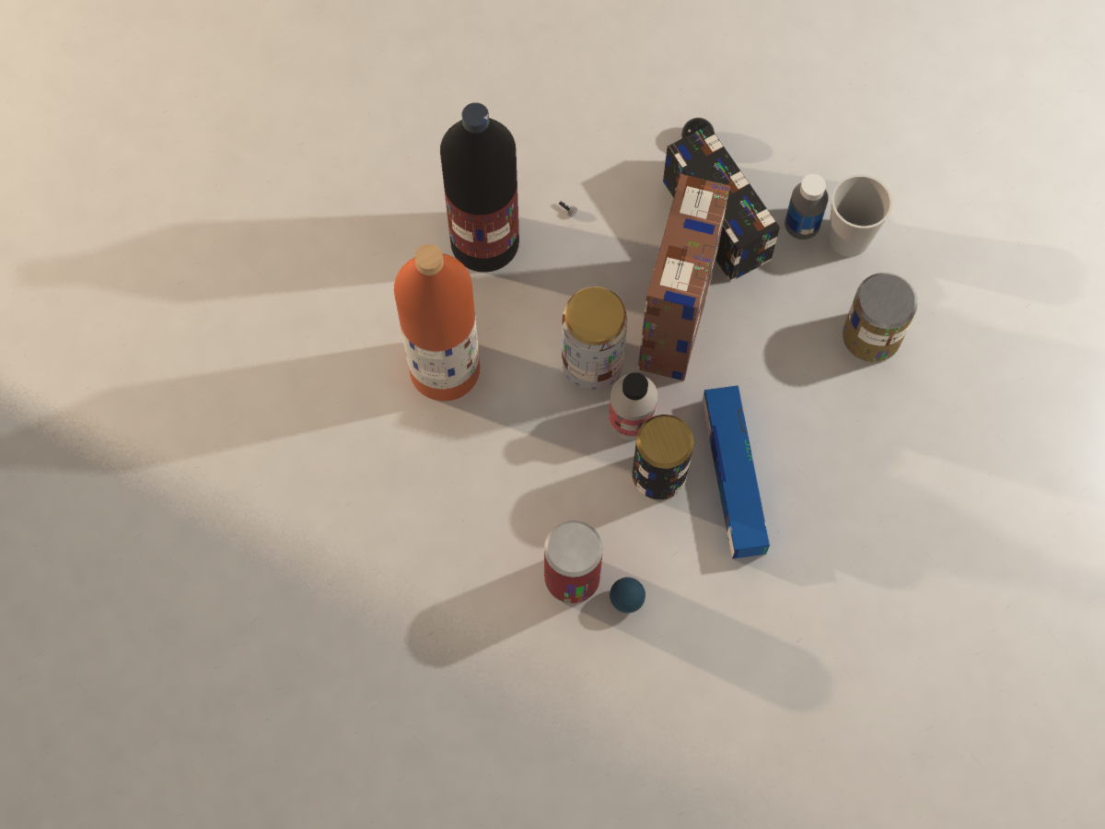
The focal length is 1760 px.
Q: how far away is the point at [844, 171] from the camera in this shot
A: Maybe 2.29m.
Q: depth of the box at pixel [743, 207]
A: I'd estimate 2.16m.
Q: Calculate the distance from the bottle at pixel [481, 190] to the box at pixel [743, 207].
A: My estimate is 0.34m.
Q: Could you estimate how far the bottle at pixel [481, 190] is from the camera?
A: Maybe 2.03m.
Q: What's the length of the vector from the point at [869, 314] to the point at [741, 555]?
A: Around 0.32m, point to point.
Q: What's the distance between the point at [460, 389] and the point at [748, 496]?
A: Somewhere around 0.37m.
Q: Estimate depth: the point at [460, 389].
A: Its depth is about 2.15m.
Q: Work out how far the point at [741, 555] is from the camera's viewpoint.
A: 2.09m from the camera.
